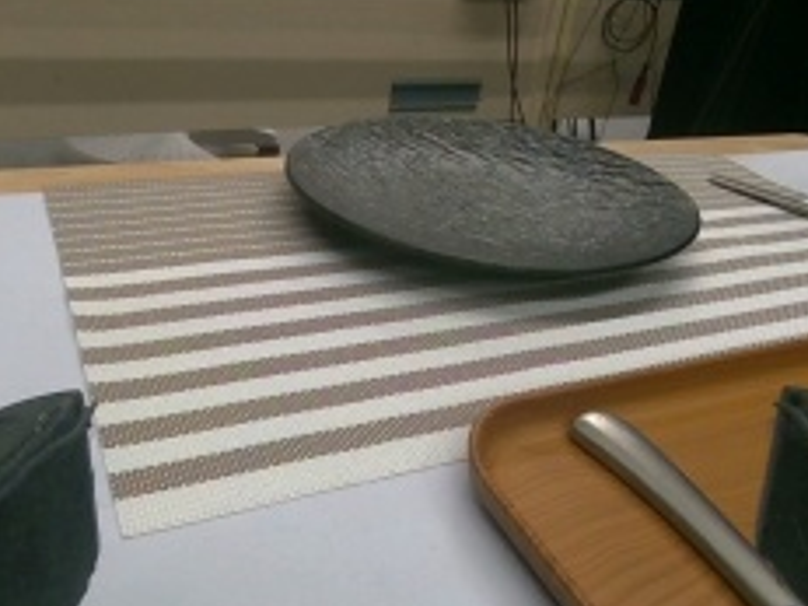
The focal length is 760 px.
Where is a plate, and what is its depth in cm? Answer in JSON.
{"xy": [494, 194], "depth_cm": 40.9}
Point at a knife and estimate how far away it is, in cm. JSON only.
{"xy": [606, 439], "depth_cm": 23.6}
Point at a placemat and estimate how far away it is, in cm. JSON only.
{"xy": [302, 355], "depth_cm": 27.5}
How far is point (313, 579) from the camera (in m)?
0.191
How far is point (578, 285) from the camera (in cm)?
34.1
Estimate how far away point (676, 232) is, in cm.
35.0
